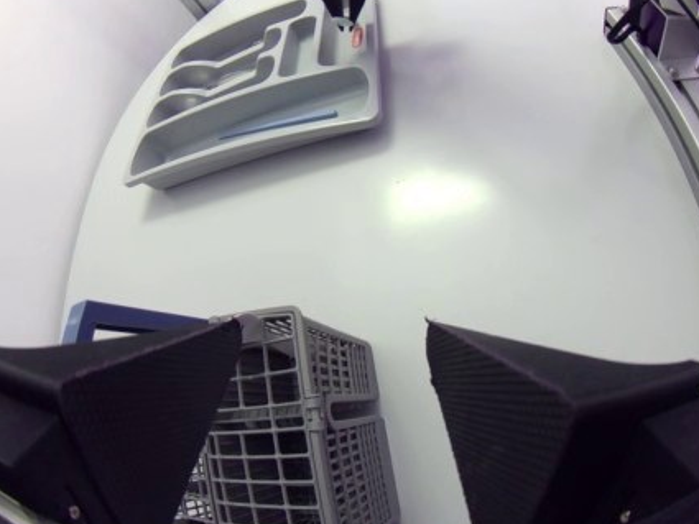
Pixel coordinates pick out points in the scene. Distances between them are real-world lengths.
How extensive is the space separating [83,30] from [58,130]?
0.908 ft

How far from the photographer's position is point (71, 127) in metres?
0.58

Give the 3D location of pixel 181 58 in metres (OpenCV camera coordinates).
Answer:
(-0.293, -0.348, 0.529)

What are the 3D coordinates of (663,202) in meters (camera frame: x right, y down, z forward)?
(0.265, -0.044, 0.229)

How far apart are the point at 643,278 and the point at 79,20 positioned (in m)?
1.08

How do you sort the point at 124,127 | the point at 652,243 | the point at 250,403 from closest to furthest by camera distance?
the point at 250,403, the point at 652,243, the point at 124,127

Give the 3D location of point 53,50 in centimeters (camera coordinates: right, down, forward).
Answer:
(-63.6, -43.5, 50.6)

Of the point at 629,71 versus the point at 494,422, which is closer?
the point at 494,422

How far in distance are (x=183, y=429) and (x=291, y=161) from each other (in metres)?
0.36

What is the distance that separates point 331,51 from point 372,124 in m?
0.17

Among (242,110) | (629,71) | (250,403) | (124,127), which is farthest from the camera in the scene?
(124,127)

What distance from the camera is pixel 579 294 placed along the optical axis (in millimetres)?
244

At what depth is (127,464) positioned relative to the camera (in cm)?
5.2

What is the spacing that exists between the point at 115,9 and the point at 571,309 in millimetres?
1118

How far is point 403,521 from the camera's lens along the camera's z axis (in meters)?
0.24

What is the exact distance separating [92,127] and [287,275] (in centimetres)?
64.6

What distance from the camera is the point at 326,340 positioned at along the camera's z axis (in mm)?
223

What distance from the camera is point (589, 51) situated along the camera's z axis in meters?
0.29

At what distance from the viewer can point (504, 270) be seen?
0.27 meters

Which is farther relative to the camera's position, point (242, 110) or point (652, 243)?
point (242, 110)

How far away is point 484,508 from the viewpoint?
0.06m

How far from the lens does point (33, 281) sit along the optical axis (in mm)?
485

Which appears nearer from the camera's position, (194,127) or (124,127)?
(194,127)
